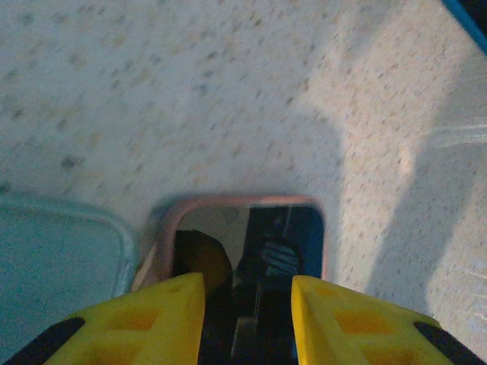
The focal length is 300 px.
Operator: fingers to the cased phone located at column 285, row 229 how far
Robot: 32 mm
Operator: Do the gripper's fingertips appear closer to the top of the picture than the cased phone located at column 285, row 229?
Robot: no
